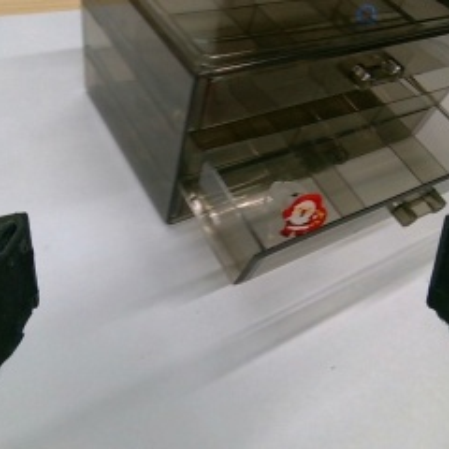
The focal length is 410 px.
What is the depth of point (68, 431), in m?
0.17
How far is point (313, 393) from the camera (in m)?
0.20
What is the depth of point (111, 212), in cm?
24.1
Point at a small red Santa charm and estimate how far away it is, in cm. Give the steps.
Pixel: (305, 212)
Opposite edges: (286, 221), (322, 206)
Size in the image = √((322 − 286)² + (221 − 206)²) = 39 px
Physical size ≈ 1.9 cm
Distance from the camera = focal length × physical size ÷ size in the image = 410 × 1.9 ÷ 39 = 20.0 cm
